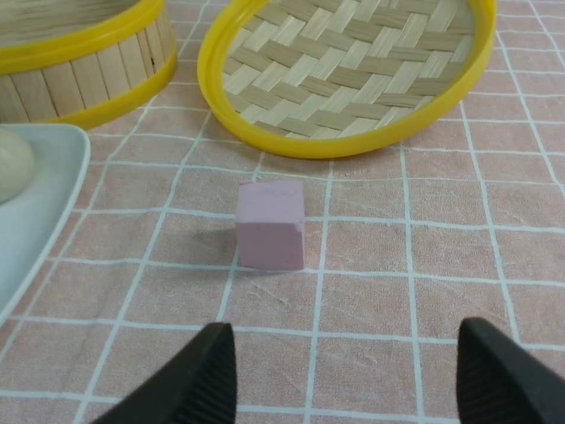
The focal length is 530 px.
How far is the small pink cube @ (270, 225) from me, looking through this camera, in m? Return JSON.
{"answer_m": 0.267}
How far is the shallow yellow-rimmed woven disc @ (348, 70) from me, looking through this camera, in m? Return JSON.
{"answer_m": 0.412}
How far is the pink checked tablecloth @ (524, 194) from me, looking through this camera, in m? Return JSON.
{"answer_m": 0.323}
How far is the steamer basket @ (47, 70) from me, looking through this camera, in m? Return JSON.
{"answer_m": 0.369}
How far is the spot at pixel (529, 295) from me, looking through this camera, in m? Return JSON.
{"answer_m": 0.265}
